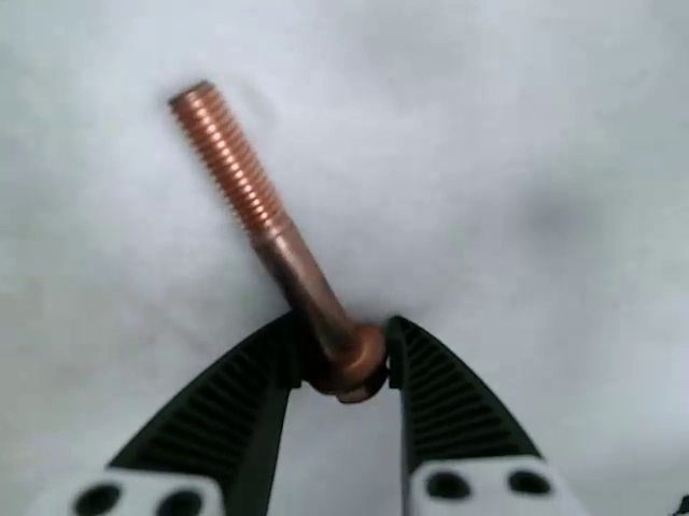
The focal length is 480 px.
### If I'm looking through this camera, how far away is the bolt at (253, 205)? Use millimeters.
~111 mm

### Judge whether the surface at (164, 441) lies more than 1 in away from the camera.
Yes

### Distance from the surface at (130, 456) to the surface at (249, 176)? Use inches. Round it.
~2 in

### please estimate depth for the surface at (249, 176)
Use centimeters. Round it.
~11 cm

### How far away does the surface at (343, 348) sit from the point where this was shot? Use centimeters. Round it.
~12 cm

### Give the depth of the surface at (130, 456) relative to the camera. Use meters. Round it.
~0.08 m

